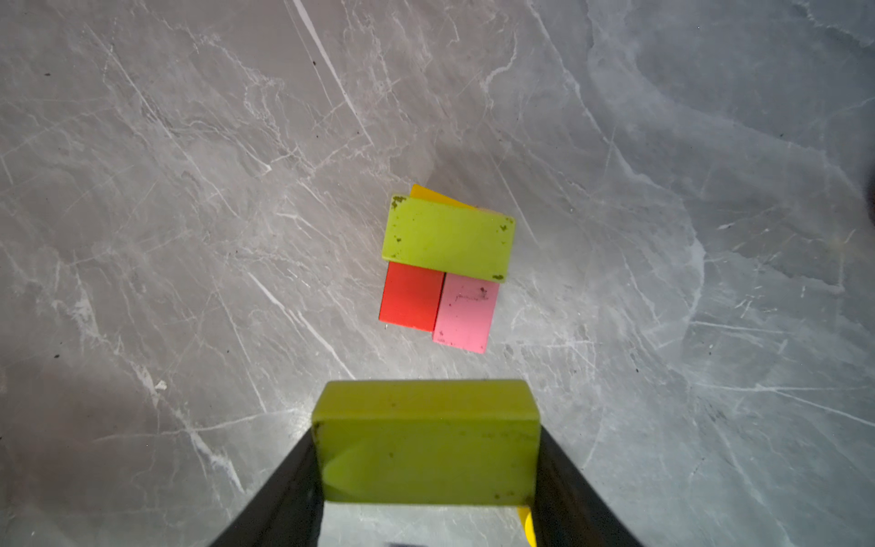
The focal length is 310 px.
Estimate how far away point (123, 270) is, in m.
0.20
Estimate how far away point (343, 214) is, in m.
0.20
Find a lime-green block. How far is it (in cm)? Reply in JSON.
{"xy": [433, 443], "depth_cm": 8.0}
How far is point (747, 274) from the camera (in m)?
0.21
